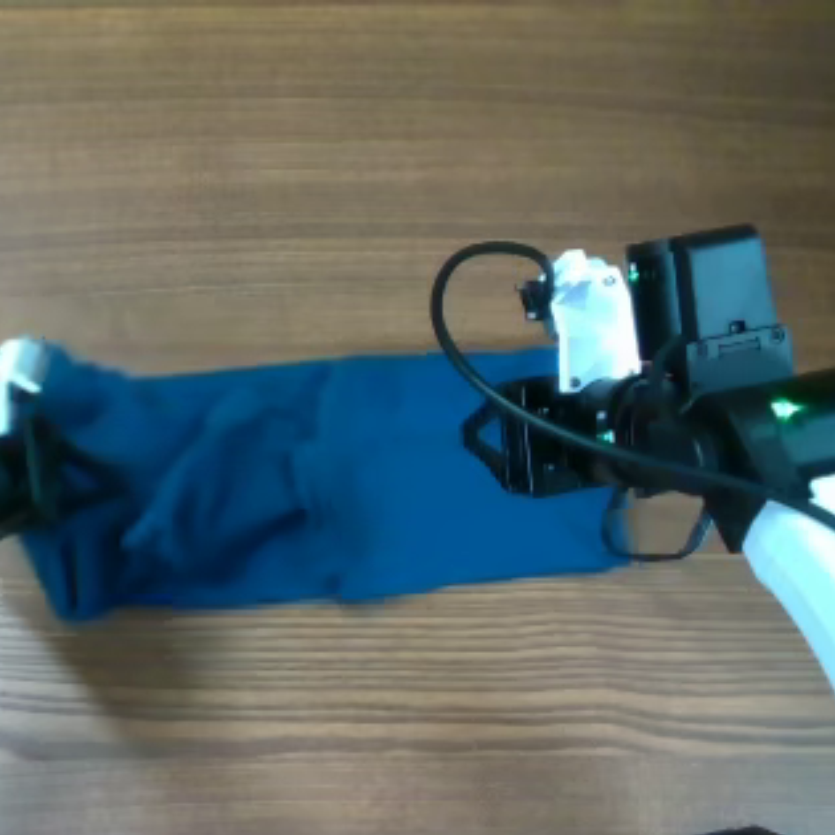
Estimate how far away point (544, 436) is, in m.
0.672
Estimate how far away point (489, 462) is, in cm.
74.2
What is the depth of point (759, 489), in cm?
50.4
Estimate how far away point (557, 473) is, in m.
0.677
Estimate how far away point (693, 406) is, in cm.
55.2
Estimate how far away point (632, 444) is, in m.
0.630
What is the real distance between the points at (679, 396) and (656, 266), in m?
0.067
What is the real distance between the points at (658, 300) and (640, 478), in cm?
10.1
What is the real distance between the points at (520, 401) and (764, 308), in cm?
14.3
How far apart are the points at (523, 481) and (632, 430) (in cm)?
7.2
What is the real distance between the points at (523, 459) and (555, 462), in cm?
2.1
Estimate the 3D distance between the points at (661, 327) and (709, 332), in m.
0.030
